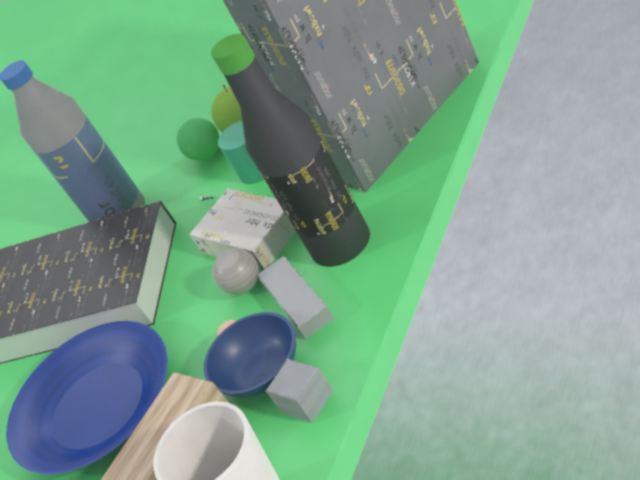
Input: the block at pixel (300, 390) or the plate at pixel (86, 397) nearer to camera
Output: block
Input: Is it pixel (27, 200) or pixel (178, 469) that's farther from the camera?
Output: pixel (27, 200)
Input: Would you say the ball at pixel (197, 139) is behind pixel (290, 198), depth-wise, from the camera's view? Yes or no?
Output: Yes.
Input: Now determine: pixel (495, 473) or pixel (25, 463), which is farther from the camera?
Output: pixel (495, 473)
Input: Please tell me the depth of pixel (23, 448) as seen from the camera. [cm]
Output: 91.4
Input: Please report the distance between the lens and pixel (556, 258). [cm]
Output: 169.3
